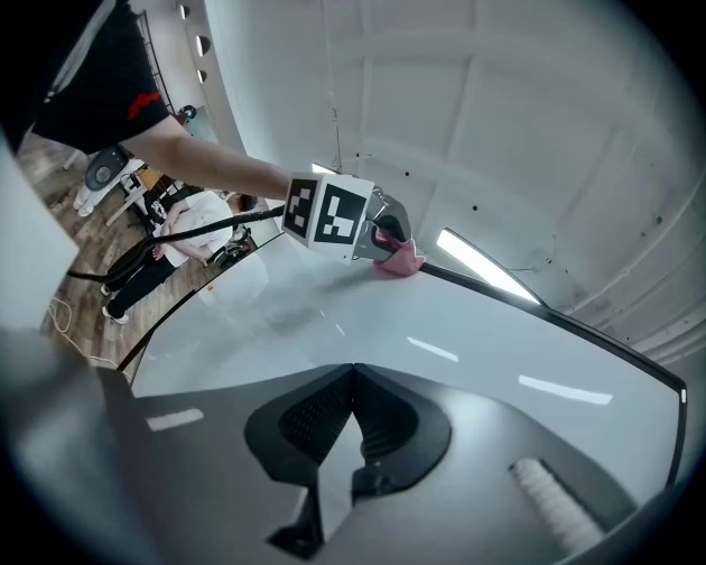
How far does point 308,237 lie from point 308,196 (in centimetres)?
3.7

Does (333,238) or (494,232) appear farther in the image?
(494,232)

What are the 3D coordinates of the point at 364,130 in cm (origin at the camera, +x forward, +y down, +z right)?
(206.8, -231.3, 18.2)

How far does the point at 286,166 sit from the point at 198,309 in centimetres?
368.1

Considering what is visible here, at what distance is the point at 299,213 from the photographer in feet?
0.50

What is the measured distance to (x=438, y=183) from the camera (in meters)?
1.81

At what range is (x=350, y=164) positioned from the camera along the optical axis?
107.38 inches

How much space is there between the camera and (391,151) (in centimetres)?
201.3

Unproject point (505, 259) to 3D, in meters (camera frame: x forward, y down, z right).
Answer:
(1.636, -0.277, 1.850)

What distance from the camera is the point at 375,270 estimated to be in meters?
0.30

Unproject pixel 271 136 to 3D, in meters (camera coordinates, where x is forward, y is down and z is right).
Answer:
(2.393, -2.730, -1.510)

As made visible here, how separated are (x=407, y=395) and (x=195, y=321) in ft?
1.96

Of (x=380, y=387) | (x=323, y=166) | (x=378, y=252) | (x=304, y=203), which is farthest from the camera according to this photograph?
(x=323, y=166)

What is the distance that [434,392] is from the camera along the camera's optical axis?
0.08 m

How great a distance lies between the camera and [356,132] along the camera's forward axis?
2190 mm

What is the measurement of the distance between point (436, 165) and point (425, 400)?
238.1 centimetres

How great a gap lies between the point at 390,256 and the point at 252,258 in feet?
1.99

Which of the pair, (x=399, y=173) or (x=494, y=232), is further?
(x=399, y=173)

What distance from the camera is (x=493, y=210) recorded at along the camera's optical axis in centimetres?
146.5

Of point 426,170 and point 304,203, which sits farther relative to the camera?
point 426,170

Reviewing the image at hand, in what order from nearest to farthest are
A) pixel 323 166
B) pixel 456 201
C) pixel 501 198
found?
pixel 501 198 < pixel 456 201 < pixel 323 166

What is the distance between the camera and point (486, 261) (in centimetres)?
113.0

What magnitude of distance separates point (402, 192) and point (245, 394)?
2.79 meters
